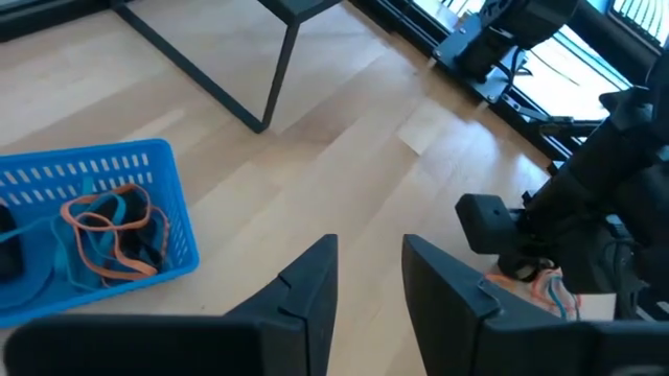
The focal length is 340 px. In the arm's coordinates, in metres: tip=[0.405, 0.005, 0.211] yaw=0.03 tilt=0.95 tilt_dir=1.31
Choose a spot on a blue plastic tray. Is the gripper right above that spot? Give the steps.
Blue plastic tray: pixel (43, 177)
Going straight down, the gripper lands at: (254, 337)
Gap right in the image ≈ -0.174 m
Gap up in the image ≈ 0.097 m
Image right, in the arm's axes = (cos(yaw), sin(yaw)) = (cos(0.03), sin(0.03)) = (1.000, 0.030)
Image up, in the arm's axes = (-sin(yaw), cos(yaw)) = (-0.030, 1.000)
Move = gap right * image right + gap up * image up = -0.174 * (1.000, 0.030) + 0.097 * (-0.030, 1.000) = (-0.177, 0.092) m
New position = tip + move = (0.405, 0.005) + (-0.177, 0.092) = (0.228, 0.097) m
Length of the move = sqrt((-0.177)^2 + 0.092^2) = 0.199 m
Lined up (within 0.02 m)? 0.199 >= 0.02, so no
